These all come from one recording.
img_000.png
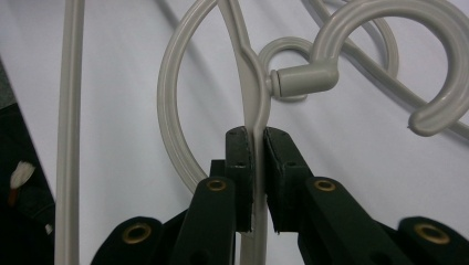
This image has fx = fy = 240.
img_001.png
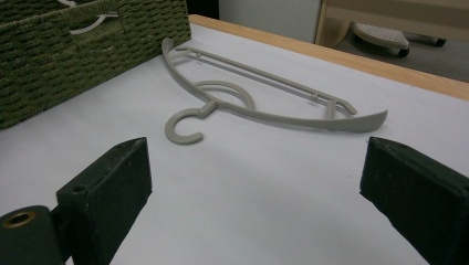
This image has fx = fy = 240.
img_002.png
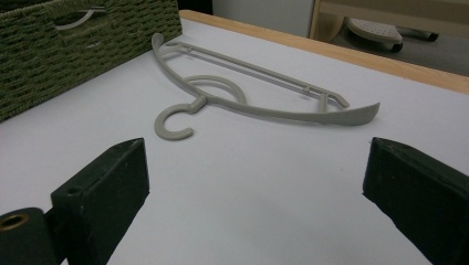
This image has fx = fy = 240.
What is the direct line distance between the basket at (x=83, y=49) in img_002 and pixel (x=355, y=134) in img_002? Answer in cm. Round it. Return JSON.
{"estimate_cm": 42}
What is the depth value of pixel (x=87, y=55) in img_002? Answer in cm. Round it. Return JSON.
{"estimate_cm": 39}
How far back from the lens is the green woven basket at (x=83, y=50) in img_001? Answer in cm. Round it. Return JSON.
{"estimate_cm": 38}
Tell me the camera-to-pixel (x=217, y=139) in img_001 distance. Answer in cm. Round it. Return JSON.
{"estimate_cm": 31}
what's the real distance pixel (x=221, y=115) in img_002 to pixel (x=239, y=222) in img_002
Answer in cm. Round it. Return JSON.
{"estimate_cm": 15}
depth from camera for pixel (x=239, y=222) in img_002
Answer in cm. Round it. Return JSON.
{"estimate_cm": 22}
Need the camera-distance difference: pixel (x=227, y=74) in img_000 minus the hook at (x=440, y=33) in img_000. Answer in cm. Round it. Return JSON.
{"estimate_cm": 13}
